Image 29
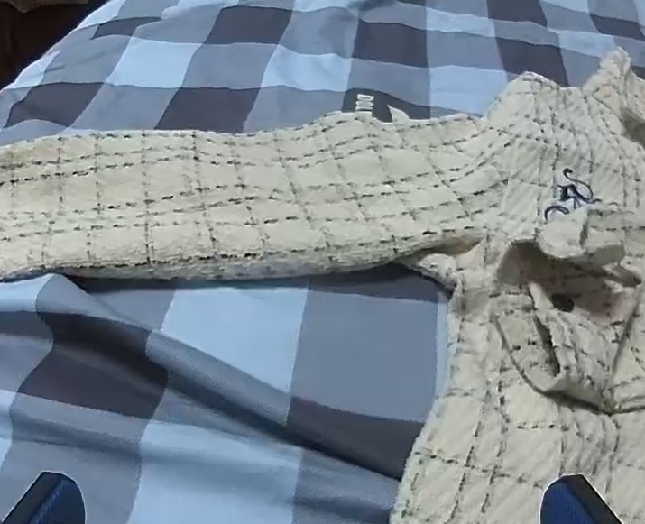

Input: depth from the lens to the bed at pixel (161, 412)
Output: 27.5 centimetres
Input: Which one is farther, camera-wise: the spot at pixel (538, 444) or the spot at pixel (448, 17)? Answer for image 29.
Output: the spot at pixel (448, 17)
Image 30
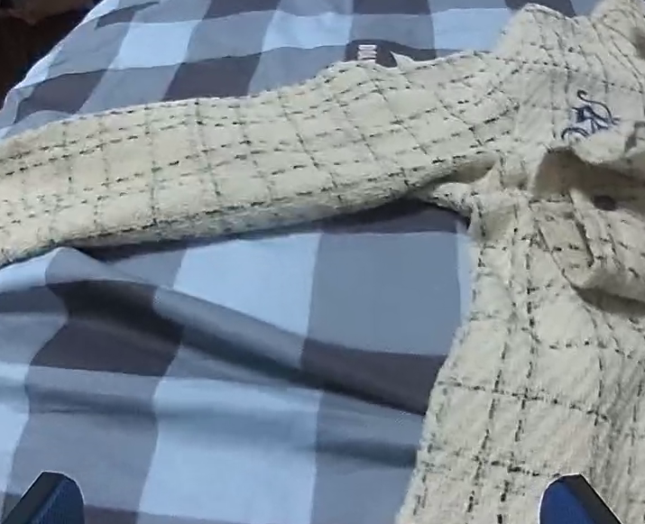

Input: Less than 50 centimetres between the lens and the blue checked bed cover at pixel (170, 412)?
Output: yes
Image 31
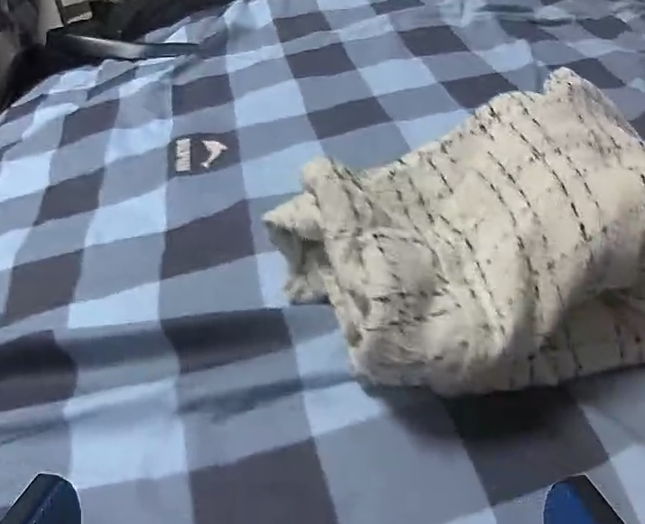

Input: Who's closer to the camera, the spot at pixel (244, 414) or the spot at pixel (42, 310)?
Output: the spot at pixel (244, 414)
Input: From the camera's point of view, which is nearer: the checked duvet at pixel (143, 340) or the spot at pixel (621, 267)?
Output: the spot at pixel (621, 267)
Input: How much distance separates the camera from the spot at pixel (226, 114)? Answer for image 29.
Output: 46.0 centimetres
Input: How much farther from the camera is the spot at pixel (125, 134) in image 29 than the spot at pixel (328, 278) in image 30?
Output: 10.8 centimetres
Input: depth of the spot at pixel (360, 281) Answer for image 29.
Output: 34.0 centimetres
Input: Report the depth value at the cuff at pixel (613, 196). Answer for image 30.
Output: 29.8 centimetres
